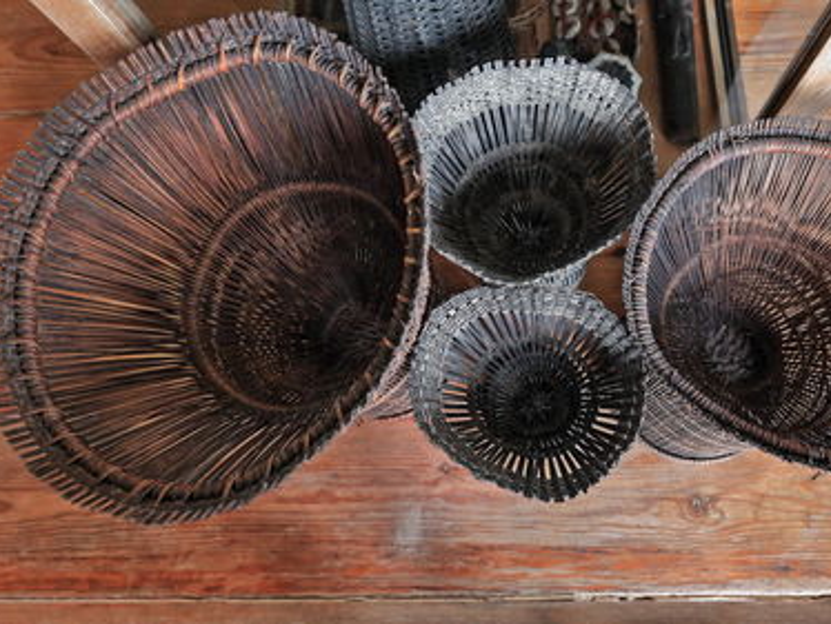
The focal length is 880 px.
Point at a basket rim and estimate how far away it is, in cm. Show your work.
Pixel: (61, 167)
Edges: (43, 478), (305, 21)
Size in pixels = √((305 − 43)² + (478 − 21)²) = 527 px
Actual size ≈ 38.1 cm
Depth = focal length × actual size ÷ size in pixels = 880 × 38.1 ÷ 527 = 63.6 cm
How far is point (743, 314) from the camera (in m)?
0.80
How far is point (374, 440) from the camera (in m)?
0.86
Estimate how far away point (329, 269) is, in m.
0.78
